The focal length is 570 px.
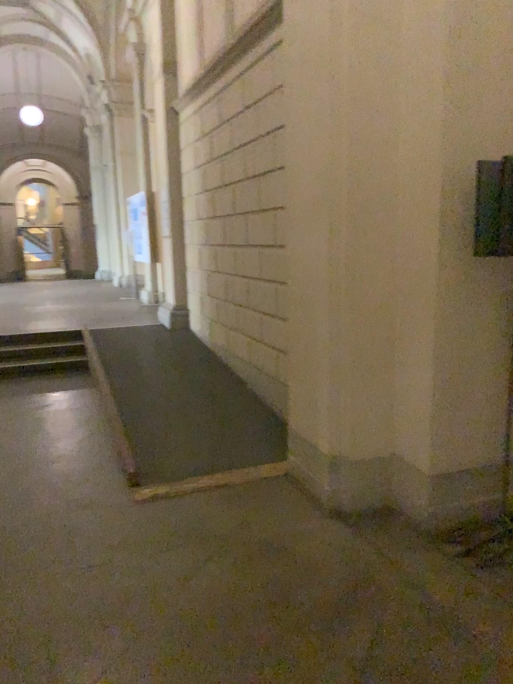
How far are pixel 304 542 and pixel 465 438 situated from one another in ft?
3.19

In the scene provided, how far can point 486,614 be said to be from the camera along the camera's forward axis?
7.38 feet

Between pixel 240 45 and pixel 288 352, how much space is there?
275cm

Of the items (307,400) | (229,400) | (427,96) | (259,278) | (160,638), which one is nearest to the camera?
(160,638)

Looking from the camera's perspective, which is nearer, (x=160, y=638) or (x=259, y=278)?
(x=160, y=638)

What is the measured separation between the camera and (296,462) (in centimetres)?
345

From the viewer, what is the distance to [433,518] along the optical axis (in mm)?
2912

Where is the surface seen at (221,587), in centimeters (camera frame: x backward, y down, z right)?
(-246, 110, -15)

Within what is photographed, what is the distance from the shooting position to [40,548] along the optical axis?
110 inches

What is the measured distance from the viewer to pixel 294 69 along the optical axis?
295 cm

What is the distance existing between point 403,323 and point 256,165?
6.79 feet

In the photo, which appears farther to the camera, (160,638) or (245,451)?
(245,451)

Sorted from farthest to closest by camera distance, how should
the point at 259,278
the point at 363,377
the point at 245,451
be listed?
the point at 259,278 > the point at 245,451 > the point at 363,377

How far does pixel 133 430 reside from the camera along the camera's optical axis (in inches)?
165

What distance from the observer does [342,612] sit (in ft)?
7.52

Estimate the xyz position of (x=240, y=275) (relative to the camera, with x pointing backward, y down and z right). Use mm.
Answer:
(-4973, -521, -131)

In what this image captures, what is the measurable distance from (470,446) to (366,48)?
2.05 m

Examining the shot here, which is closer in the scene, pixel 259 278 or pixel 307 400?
pixel 307 400

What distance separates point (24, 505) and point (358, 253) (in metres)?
2.35

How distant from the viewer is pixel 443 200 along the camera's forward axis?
2.66m

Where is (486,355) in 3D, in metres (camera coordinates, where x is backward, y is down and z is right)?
(-2.81, 0.10, 1.15)

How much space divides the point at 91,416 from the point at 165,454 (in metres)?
1.23

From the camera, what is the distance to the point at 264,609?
2.32m
